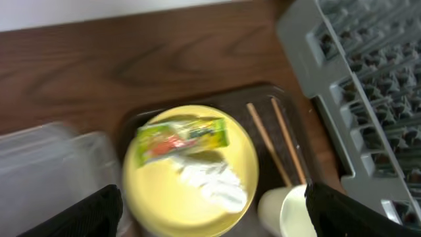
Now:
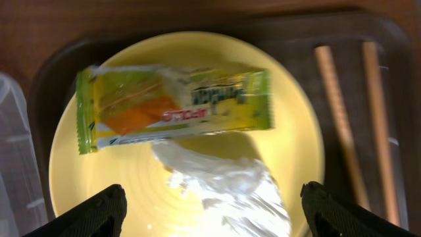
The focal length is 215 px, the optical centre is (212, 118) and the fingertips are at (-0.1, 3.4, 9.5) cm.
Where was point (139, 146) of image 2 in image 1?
[165, 160]
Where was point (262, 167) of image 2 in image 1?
[226, 164]
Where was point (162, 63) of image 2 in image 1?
[172, 121]
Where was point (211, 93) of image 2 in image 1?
[197, 132]
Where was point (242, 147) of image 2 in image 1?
[215, 155]
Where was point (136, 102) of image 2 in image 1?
[162, 140]
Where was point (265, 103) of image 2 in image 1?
[223, 134]
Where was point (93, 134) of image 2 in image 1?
[143, 157]
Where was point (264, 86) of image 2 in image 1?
[222, 126]
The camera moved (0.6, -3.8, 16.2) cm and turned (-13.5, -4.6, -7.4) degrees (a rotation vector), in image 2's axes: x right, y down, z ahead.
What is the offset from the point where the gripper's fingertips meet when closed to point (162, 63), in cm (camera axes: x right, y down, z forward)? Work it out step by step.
Match in image 1: (172, 121)
Lens distortion: small
Corrected for the turn = (172, 121) rotated by (13.5, 4.6, 7.4) degrees = (192, 66)
Disparity in x = 192 - 162 = 30 px
Pixels from centre = 192 - 212 = -20 px
Depth = (focal length * move right - pixels from centre * move ahead) / disparity = (215 * 0.6 - (-20) * 16.2) / 30 = (129 - (-324)) / 30 = 453 / 30 = 15.1 cm
Right of the camera = (x - centre x) * depth / focal length = (162 - 212) * 15.1 / 215 = -3.5 cm
Down from the camera = (y - centre y) * depth / focal length = (63 - 118) * 15.1 / 215 = -3.9 cm
Offset = (right, down, depth) - fingertips = (-3.5, -3.9, 15.1) - (-0.1, 3.4, 9.5) = (-3.4, -7.3, 5.6) cm
Between the fingers? no
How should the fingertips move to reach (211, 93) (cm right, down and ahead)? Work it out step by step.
Match in image 1: (197, 132)
Lens distortion: small
Corrected for the turn = (197, 132) rotated by (13.5, 4.6, 7.4) degrees = (216, 80)
Disparity in y = 80 - 93 = -13 px
Pixels from centre = 80 - 118 = -38 px
Depth = (focal length * move down - pixels from centre * move ahead) / disparity = (215 * (-3.8) - (-38) * 16.2) / (-13) = (-817 - (-615.6)) / (-13) = -201.4 / (-13) = 15.5 cm
Right of the camera = (x - centre x) * depth / focal length = (211 - 212) * 15.5 / 215 = -0.1 cm
Down from the camera = (y - centre y) * depth / focal length = (93 - 118) * 15.5 / 215 = -1.8 cm
Offset = (right, down, depth) - fingertips = (-0.1, -1.8, 15.5) - (-0.1, 3.4, 9.5) = (0.0, -5.2, 6.0) cm
Between the fingers? no
